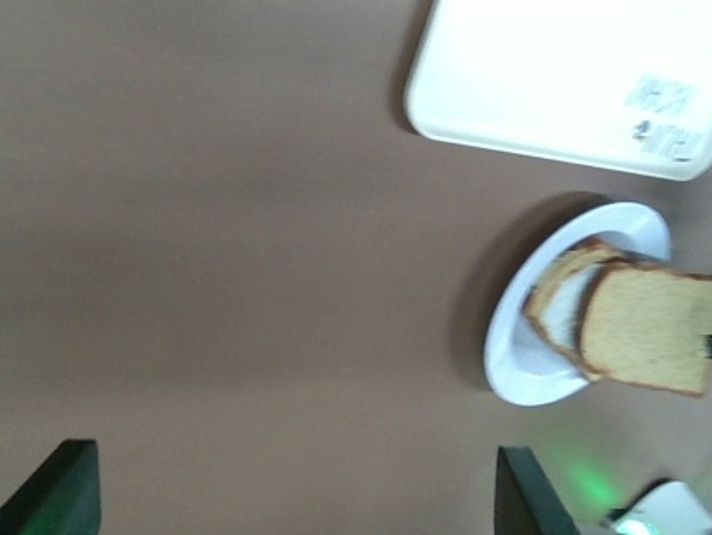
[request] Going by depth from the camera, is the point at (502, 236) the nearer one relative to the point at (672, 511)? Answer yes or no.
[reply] yes
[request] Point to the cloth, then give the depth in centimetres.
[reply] I can't find the cloth in this picture.
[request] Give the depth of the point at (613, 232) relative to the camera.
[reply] The depth is 61.0 cm.
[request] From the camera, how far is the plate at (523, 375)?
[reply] 64.2 cm, roughly.
